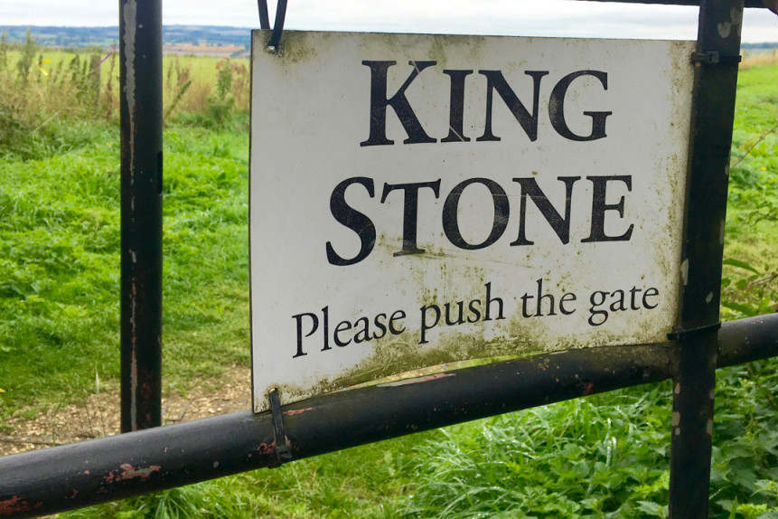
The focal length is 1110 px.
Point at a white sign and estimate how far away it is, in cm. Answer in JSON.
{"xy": [458, 202], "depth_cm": 70.0}
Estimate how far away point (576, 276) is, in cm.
73.8
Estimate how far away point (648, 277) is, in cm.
75.9
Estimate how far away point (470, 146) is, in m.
0.696
